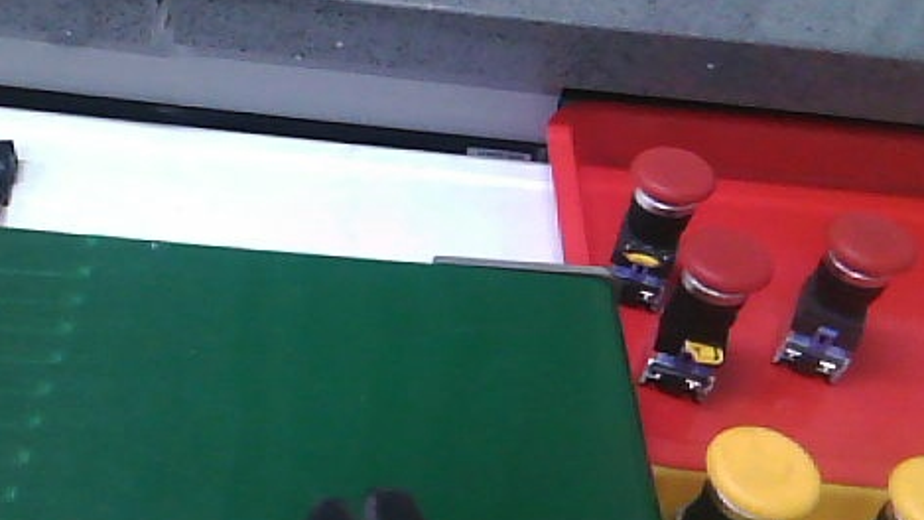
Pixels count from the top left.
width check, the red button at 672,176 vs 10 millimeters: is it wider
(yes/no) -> yes
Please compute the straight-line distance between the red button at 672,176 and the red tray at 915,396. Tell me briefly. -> Roughly 156 millimeters in a straight line.
